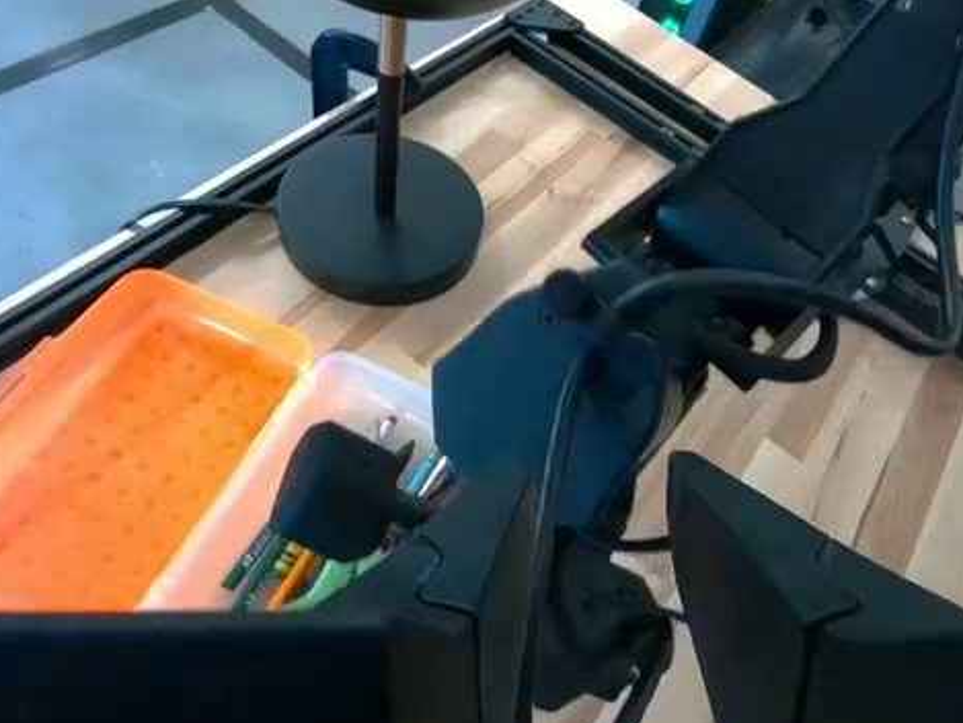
The lateral move that lines the hand up with the supply box seen at (364, 387) is 5.4 inches to the left.
The forward offset of the supply box seen at (364, 387) from the gripper's fingertips along the gripper's pointing direction is 12.8 inches.
